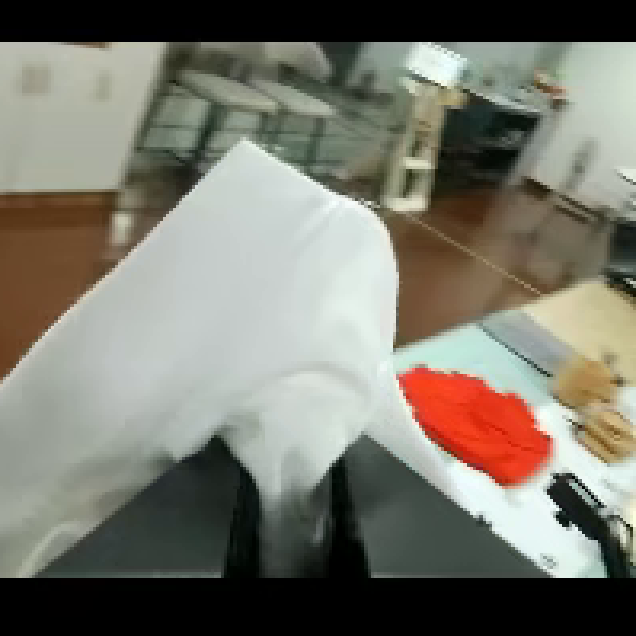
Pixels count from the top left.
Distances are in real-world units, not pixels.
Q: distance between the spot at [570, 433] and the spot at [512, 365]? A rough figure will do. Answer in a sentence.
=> Measured in 3D, the distance from the spot at [570, 433] to the spot at [512, 365] is 22 centimeters.
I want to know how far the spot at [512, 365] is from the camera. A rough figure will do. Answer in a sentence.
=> The z-distance from the camera to the spot at [512, 365] is 170 centimeters.
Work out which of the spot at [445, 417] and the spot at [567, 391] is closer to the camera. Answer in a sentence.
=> Comparing the spot at [445, 417] and the spot at [567, 391], the smaller distance from the camera belongs to the spot at [445, 417].
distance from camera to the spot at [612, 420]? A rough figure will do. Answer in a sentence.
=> Seen from the camera, the spot at [612, 420] lies at a depth of 159 centimeters.
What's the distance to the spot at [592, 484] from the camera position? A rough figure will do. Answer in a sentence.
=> The camera is separated from the spot at [592, 484] by 138 centimeters.
